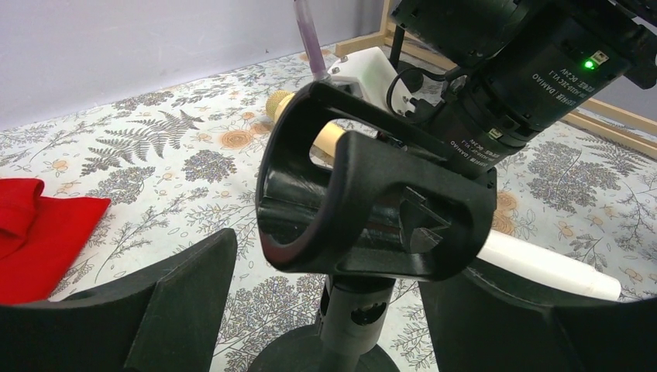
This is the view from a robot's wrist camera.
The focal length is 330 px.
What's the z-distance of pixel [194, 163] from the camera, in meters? I'd say 0.383m.
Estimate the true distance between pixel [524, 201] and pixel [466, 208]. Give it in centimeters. My estimate is 35.9cm.
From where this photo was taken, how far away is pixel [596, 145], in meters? Roughly 0.473m from the viewpoint.
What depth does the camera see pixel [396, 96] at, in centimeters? About 24.8cm.
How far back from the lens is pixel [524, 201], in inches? 14.7in from the camera.
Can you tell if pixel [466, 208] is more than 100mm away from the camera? no
